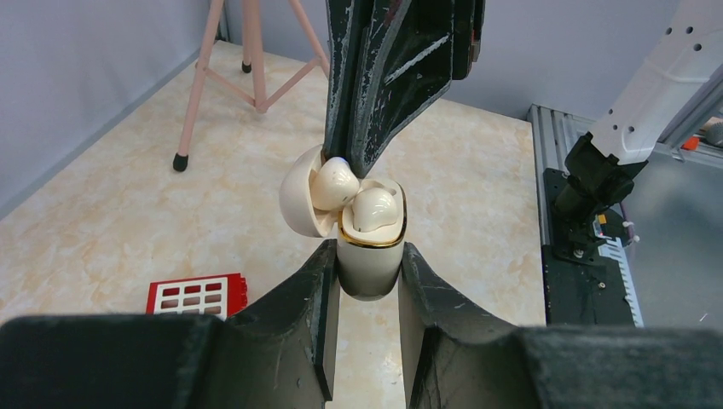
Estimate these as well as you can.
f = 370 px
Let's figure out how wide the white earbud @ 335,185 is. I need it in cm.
1.7 centimeters wide.
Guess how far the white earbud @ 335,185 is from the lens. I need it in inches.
Roughly 4.7 inches from the viewpoint.
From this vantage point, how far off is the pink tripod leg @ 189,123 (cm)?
Close to 52.3 centimeters.
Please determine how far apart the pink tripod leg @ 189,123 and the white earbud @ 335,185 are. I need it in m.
About 0.485 meters, straight-line.
